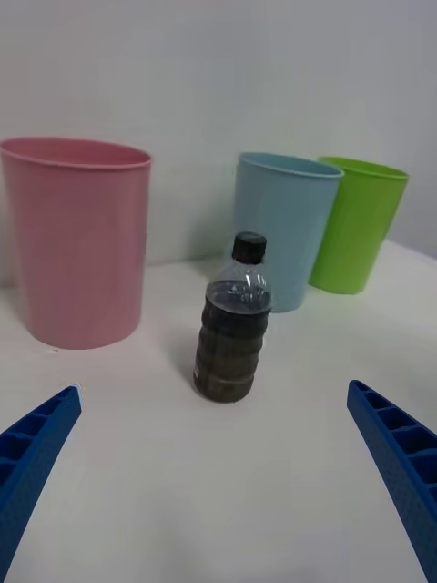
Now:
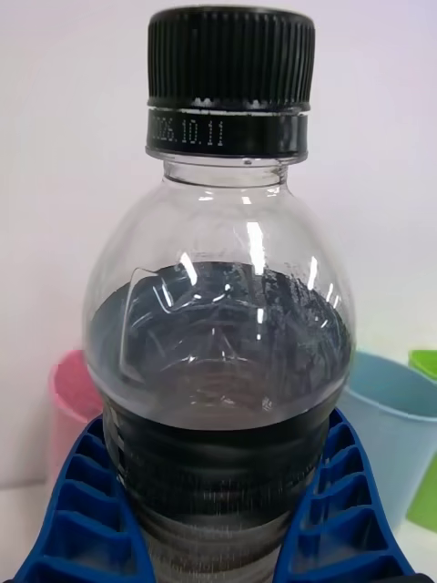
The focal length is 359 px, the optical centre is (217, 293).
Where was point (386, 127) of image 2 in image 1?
out of view
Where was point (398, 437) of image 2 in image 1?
[297, 193]
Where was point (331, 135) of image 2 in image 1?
out of view
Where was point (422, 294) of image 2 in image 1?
[331, 106]
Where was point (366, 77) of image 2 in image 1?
out of view
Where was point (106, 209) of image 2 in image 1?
out of view
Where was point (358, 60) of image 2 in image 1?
out of view
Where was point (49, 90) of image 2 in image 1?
out of view
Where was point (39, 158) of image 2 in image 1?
out of view
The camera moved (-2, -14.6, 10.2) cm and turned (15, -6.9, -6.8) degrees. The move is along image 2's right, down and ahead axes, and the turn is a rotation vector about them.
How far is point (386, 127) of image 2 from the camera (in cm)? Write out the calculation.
Same point in image 1: out of view, so can't triangulate
Depth ≈ 49.0 cm
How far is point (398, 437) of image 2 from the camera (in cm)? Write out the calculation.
Same point in image 1: (297, 193)
Lens distortion: small
Corrected for the turn = (297, 193) rotated by (-15, 6.9, 6.8) degrees = (346, 300)
Shift in y = 300 − 437 = -137 px
Pixels from centre = 300 − 293 = 7 px
Depth = (focal length × move down − pixels from centre × move ahead) / shift = (359 × (-14.6) − 7 × 10.2) / (-137) = (-5241.4 − 71.4) / (-137) = -5312.8 / (-137) = 38.8 cm
